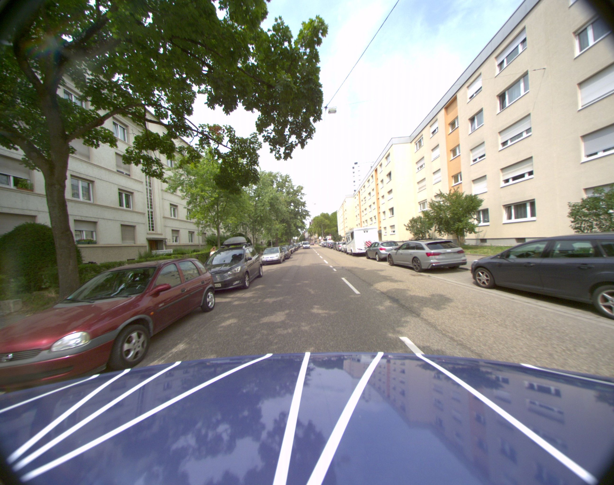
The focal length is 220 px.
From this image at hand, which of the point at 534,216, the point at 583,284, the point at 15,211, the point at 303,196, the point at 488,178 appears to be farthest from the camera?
the point at 303,196

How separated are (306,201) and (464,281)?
160 ft

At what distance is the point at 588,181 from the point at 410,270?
32.9ft

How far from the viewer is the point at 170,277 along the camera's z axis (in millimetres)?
4262

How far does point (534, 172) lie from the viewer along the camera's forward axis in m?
13.8

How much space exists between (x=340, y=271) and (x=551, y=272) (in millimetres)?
8129

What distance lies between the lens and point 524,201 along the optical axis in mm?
14584

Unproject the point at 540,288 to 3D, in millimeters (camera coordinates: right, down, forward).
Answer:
(5050, 942, 4686)

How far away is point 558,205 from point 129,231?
3107cm

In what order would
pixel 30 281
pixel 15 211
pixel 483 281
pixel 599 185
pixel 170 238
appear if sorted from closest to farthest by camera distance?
1. pixel 483 281
2. pixel 30 281
3. pixel 599 185
4. pixel 15 211
5. pixel 170 238

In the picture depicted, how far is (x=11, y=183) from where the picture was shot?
11.6 m

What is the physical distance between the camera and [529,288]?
4.86m

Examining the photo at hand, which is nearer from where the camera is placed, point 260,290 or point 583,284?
point 583,284

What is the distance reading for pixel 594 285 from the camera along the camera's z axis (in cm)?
379

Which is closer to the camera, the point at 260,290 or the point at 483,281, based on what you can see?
the point at 483,281

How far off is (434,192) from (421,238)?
5658 millimetres

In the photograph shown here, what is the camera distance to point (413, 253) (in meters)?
10.3

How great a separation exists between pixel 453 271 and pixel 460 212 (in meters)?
8.75

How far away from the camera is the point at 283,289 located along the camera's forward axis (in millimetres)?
7983

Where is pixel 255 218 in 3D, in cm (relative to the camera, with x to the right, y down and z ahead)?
(-722, -365, 2946)

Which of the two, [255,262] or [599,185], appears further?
[599,185]

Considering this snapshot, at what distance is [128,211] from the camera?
61.6 feet

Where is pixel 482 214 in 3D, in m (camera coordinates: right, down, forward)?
(15.05, -2.64, 18.61)
